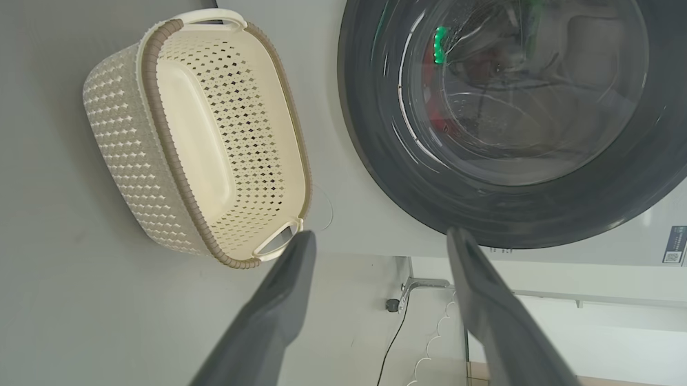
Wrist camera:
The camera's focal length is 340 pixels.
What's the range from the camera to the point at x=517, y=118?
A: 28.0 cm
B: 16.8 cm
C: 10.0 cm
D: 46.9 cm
D

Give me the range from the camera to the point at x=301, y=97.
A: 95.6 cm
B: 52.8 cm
B

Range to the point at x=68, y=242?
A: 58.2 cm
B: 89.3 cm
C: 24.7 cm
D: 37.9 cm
D

